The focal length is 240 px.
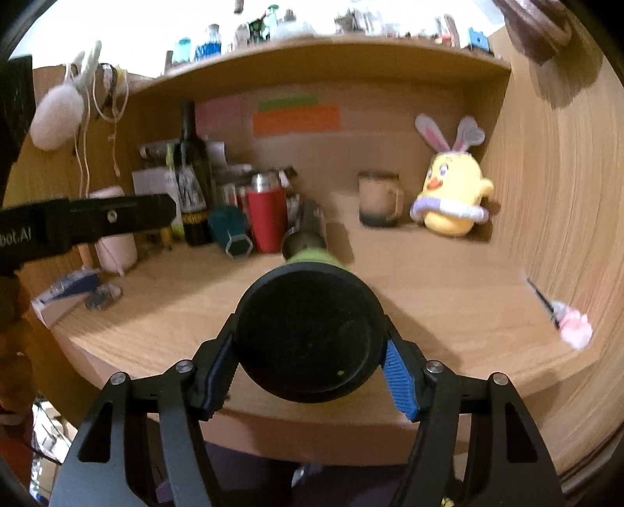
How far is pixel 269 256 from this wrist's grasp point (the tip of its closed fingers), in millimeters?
276

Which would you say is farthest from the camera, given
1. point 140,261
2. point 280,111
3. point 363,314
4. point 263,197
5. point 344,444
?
point 280,111

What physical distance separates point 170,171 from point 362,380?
19.92 inches

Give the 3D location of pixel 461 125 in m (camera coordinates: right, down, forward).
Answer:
(0.356, -0.309, 0.407)

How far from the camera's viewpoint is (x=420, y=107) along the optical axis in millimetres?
441

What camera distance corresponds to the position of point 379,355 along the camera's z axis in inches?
3.63

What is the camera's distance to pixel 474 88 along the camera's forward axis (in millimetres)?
340

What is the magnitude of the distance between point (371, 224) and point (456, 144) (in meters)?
0.28

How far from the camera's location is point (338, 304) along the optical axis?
92 millimetres

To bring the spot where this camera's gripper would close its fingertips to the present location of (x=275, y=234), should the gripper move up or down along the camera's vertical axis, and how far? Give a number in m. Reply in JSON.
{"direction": "up", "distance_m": 0.076}

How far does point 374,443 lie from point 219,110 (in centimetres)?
70.3

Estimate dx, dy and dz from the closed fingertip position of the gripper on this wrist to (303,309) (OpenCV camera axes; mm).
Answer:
(-2, -17, -37)

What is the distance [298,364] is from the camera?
9.4 centimetres

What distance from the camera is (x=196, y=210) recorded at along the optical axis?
0.42 metres

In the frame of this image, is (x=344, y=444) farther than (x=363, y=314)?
Yes

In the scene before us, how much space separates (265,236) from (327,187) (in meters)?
0.26

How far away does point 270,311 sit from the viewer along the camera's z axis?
0.09 metres

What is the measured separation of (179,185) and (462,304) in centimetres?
49.8

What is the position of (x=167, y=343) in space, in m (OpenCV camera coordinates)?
(-0.142, 0.086, 0.205)

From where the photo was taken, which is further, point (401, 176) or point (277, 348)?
point (401, 176)

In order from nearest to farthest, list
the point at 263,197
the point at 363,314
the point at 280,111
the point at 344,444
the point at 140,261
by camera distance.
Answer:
the point at 363,314
the point at 344,444
the point at 263,197
the point at 140,261
the point at 280,111

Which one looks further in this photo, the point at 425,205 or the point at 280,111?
the point at 280,111

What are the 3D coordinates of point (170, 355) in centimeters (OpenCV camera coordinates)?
(-13.0, 9.2, 19.0)

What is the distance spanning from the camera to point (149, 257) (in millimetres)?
416

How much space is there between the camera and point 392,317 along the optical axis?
0.765 ft

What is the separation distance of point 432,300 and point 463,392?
8.53 inches

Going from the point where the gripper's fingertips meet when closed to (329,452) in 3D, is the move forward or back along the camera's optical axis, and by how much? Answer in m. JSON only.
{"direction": "forward", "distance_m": 0.019}
